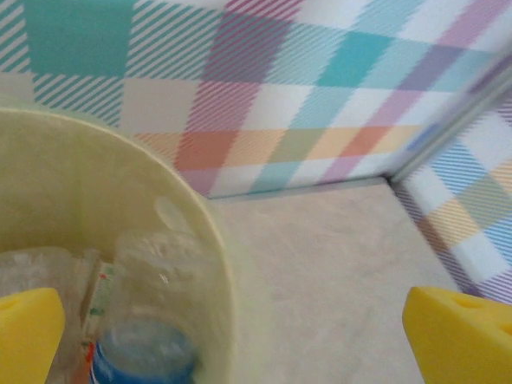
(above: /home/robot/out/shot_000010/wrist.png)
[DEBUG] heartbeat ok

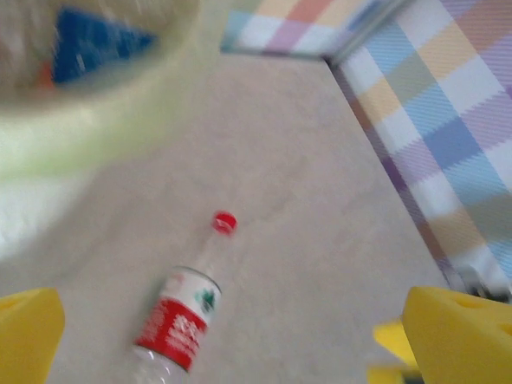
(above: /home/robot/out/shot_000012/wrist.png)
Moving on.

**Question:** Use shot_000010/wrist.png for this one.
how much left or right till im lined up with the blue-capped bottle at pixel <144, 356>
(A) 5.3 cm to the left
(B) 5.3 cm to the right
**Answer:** A

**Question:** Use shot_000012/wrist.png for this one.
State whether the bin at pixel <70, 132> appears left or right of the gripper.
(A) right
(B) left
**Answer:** B

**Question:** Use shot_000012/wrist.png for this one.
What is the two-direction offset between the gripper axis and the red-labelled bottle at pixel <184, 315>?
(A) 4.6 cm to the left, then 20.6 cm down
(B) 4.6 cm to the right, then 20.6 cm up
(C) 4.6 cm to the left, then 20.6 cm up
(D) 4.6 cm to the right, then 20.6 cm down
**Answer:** A

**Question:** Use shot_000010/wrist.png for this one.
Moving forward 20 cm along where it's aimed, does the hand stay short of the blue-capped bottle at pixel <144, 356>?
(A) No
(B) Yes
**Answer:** A

